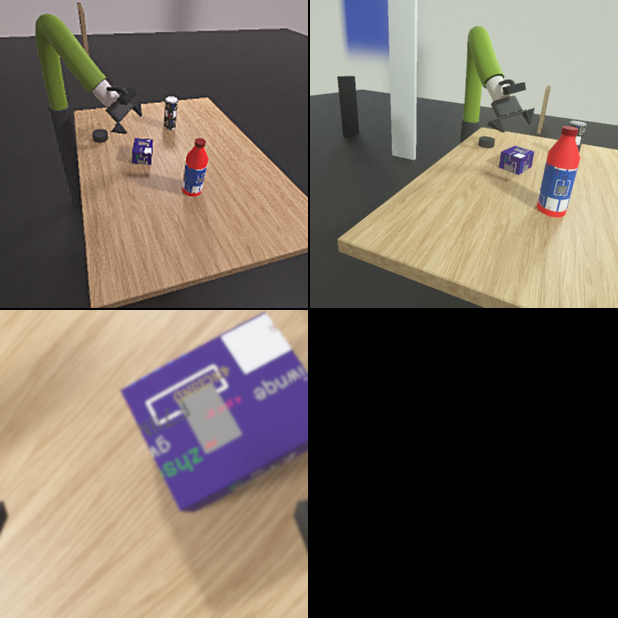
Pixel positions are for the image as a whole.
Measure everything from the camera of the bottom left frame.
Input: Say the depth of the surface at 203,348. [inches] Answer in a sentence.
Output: From where the picture was taken, the surface at 203,348 is about 6.8 in away.
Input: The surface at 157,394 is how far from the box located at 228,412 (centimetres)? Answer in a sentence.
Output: Going straight from the box located at 228,412 to the surface at 157,394 covers 3.6 cm.
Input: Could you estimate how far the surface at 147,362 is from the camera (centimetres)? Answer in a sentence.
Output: From the lens, the surface at 147,362 is about 23.9 cm away.
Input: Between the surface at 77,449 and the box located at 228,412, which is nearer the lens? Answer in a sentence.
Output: Between the box located at 228,412 and the surface at 77,449, the one that comes first in depth is the box located at 228,412.
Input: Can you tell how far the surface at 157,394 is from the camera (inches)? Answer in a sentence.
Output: The estimated depth of the surface at 157,394 from the camera is 6.9 in.
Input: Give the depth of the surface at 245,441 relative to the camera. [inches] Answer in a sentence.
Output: The camera sees the surface at 245,441 at a depth of 6.4 in.
